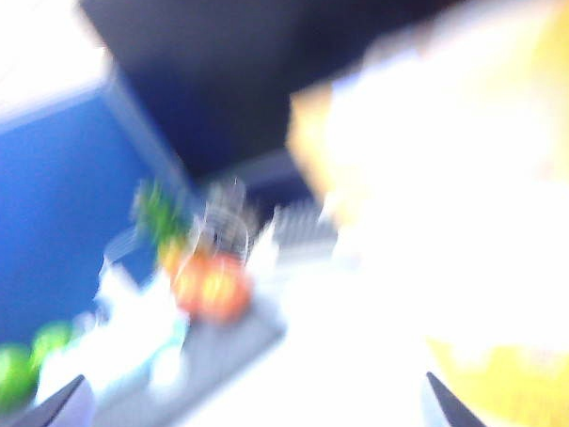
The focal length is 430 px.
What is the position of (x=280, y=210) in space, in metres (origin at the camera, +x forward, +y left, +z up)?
(0.856, 0.007, 0.007)

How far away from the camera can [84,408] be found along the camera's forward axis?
8.6cm

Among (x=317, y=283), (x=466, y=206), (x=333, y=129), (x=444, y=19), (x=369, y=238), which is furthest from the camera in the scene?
(x=317, y=283)

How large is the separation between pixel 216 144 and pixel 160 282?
344mm

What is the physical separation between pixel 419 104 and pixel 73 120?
0.744 meters

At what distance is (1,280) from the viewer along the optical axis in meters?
0.742

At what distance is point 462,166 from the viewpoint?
0.673ft

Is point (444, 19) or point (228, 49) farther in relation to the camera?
point (228, 49)

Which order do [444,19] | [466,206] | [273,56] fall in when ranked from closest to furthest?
1. [466,206]
2. [444,19]
3. [273,56]

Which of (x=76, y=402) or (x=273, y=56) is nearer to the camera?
(x=76, y=402)

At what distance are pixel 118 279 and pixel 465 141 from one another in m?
0.777

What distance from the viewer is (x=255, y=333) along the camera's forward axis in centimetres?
55.3

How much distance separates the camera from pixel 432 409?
0.297 feet

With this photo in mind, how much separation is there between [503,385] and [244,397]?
297 millimetres

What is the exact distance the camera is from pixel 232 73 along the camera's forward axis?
23.88 inches

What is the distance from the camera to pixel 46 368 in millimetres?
672

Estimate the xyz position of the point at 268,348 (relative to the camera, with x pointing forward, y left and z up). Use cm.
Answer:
(53.4, 2.0, -16.8)

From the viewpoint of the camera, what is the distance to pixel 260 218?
2.764 ft

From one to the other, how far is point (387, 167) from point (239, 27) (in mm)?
409

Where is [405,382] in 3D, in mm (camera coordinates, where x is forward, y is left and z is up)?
(395, -112, -156)

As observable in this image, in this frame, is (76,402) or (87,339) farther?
(87,339)

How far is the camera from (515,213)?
200 millimetres

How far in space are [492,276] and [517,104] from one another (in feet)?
0.318
